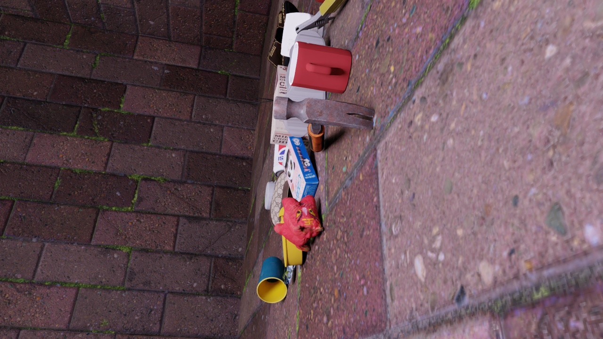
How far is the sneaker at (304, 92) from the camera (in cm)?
96.8
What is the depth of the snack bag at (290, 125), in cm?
106.4
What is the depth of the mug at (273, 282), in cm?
116.5
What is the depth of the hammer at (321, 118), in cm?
73.4
